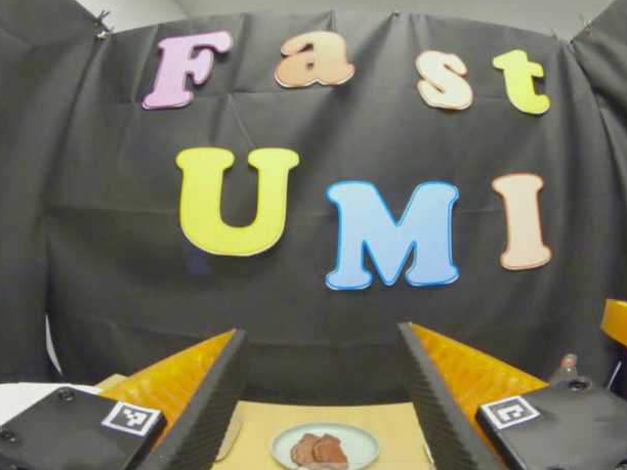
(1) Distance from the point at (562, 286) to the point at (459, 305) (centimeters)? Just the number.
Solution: 30.4
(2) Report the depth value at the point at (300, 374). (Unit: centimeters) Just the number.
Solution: 86.5
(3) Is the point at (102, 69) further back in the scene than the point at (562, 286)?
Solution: yes
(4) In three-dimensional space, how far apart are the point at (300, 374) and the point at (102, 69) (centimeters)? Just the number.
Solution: 140.7
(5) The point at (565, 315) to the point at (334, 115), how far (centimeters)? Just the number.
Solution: 91.1
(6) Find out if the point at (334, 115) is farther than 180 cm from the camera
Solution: no
